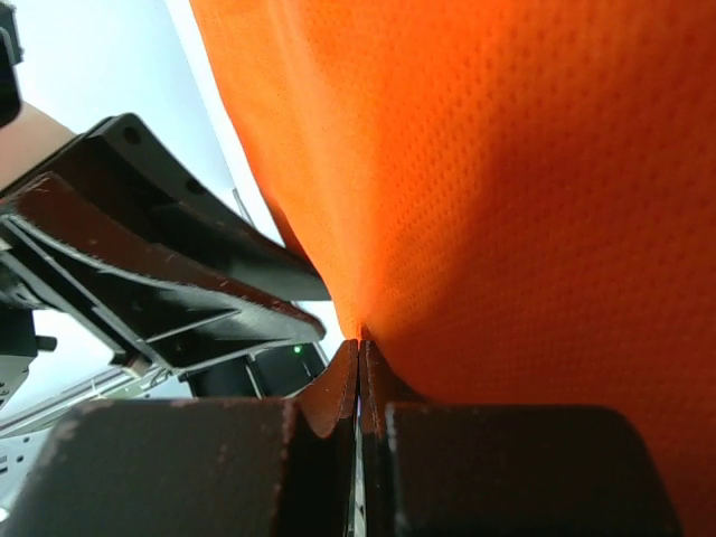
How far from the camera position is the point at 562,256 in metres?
0.091

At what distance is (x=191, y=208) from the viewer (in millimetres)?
188

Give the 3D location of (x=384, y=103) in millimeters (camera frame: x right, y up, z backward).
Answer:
(6, 39, -113)

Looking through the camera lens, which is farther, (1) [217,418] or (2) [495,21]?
(2) [495,21]

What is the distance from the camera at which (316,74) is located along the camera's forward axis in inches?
5.16

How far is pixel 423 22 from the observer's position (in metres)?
0.090

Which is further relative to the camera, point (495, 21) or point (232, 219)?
point (232, 219)

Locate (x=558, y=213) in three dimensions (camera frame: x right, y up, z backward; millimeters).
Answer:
(39, 9, -87)

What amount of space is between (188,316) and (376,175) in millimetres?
122

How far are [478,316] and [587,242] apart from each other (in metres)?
0.038

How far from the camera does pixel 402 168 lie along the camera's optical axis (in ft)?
0.388

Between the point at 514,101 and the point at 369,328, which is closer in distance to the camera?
the point at 514,101

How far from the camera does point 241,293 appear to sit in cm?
19.0

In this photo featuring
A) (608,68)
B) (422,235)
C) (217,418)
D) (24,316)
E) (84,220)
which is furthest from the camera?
(24,316)

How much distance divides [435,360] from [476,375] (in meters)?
0.014

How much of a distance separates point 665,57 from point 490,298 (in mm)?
63

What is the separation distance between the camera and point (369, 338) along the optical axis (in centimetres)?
16.0

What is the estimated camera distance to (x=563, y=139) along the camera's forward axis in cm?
8.0

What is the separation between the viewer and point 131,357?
8.36 inches

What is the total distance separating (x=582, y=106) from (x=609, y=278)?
33mm

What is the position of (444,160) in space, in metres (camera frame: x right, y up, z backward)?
(0.019, 0.023, -0.104)

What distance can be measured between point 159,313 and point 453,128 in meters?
0.163

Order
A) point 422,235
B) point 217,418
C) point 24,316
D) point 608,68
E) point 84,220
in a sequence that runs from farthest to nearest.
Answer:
point 24,316 > point 84,220 > point 422,235 > point 608,68 > point 217,418
